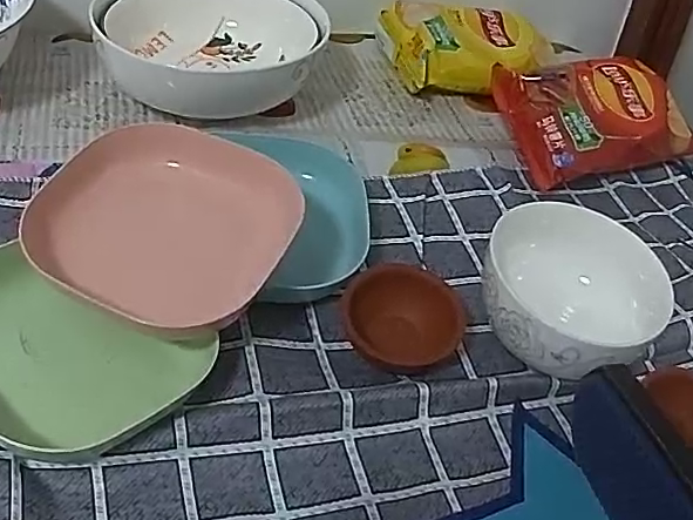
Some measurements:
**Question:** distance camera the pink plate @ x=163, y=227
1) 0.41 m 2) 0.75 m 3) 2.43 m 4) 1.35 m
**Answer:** 1

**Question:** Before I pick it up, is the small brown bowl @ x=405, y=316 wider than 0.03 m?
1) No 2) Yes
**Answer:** 2

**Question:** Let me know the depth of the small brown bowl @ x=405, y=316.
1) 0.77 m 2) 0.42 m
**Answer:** 2

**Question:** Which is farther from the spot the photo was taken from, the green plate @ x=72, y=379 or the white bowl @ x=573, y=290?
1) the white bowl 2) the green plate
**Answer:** 1

